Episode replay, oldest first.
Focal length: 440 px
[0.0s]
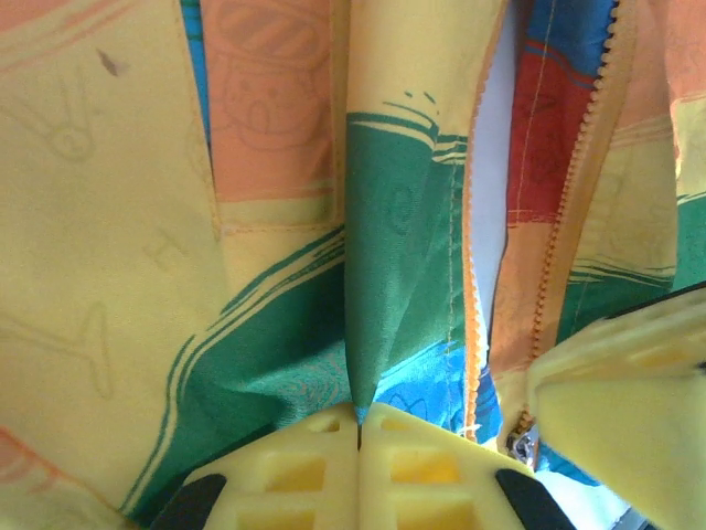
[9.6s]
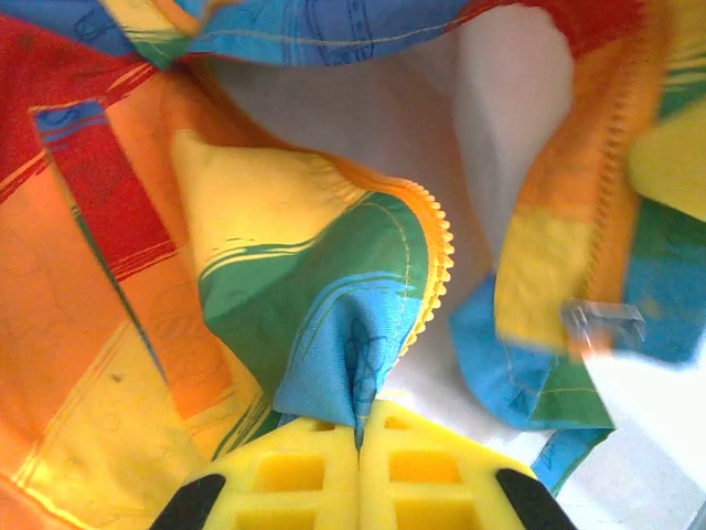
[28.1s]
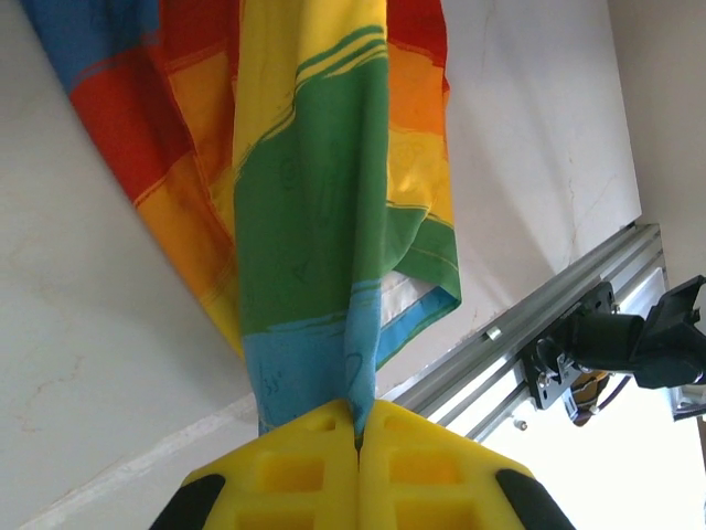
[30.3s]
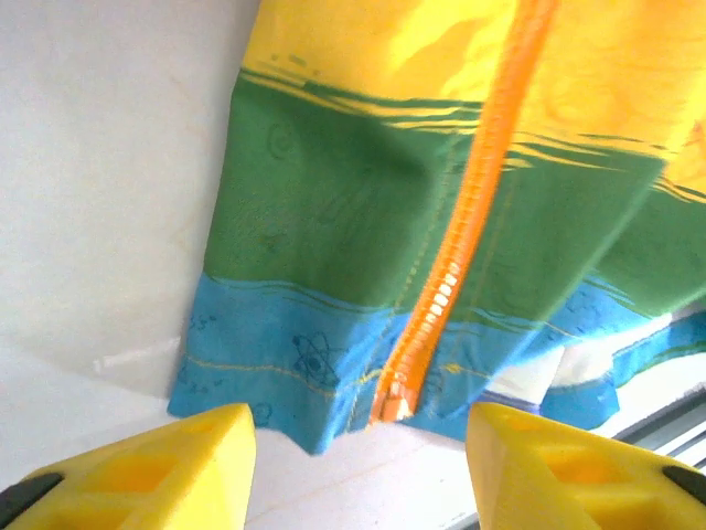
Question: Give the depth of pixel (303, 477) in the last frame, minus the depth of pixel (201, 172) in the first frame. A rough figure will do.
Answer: 9 centimeters.

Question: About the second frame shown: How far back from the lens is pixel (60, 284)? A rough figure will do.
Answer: 16 centimeters.

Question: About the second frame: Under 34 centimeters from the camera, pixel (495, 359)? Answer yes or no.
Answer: Yes.

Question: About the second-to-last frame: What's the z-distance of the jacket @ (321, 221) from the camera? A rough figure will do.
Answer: 10 centimeters.

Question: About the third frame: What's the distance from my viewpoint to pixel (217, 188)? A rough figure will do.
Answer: 23 centimeters.

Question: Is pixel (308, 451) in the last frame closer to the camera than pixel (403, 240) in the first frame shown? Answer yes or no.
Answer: No.

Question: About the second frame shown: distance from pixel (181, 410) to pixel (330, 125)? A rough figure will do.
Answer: 15 centimeters.

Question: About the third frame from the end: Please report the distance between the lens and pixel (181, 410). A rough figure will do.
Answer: 16 centimeters.

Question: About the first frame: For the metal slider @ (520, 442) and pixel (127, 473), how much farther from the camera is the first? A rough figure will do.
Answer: 10 centimeters.

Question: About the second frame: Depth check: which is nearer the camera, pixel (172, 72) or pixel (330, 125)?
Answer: Pixel (172, 72).

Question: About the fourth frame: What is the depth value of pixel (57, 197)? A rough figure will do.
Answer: 10 centimeters.

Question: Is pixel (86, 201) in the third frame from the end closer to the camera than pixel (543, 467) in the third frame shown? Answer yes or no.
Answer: Yes.

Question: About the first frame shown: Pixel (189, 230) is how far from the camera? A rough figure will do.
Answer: 7 centimeters.

